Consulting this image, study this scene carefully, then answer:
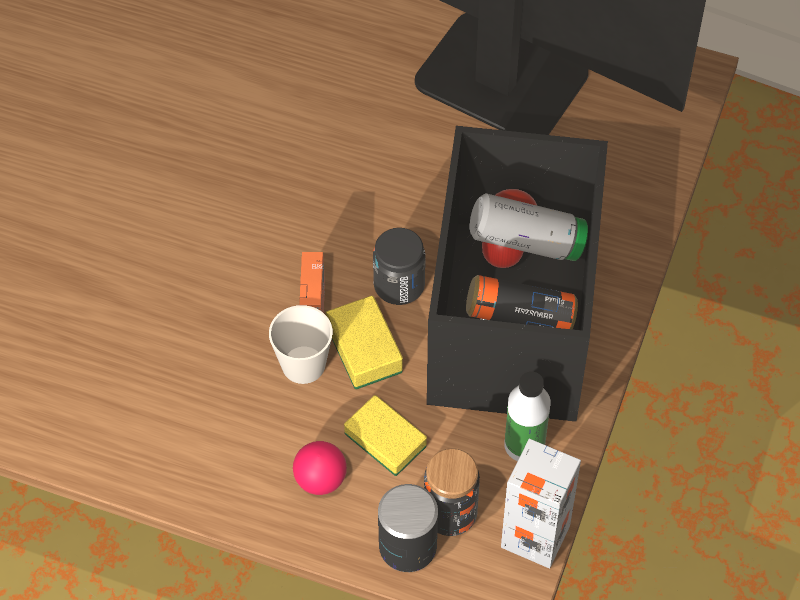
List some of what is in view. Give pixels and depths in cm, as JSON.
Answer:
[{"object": "sponge", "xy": [364, 342], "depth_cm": 259.1}, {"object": "jar", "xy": [453, 490], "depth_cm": 238.6}]

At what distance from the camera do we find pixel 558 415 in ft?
8.42

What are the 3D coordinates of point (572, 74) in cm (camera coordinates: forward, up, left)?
(286.3, 33.2, -25.4)

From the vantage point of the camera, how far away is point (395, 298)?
264.8cm

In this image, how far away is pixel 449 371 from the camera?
2.50 m

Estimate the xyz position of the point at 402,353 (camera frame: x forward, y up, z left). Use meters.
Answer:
(2.629, -0.072, -0.003)

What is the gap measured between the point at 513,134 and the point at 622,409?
0.89 m

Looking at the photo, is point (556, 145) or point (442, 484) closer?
point (442, 484)

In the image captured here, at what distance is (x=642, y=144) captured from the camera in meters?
2.81

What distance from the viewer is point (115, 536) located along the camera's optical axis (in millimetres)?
3190

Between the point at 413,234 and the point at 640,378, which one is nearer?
the point at 413,234

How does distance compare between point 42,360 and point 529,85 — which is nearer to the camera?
point 42,360

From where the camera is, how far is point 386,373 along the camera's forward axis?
2.60 m

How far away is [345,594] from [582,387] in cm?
72.4

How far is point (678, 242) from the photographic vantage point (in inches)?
137.23

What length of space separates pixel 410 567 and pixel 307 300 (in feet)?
1.27

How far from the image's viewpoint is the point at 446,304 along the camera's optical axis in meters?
2.64

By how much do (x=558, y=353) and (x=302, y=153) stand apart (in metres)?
0.58
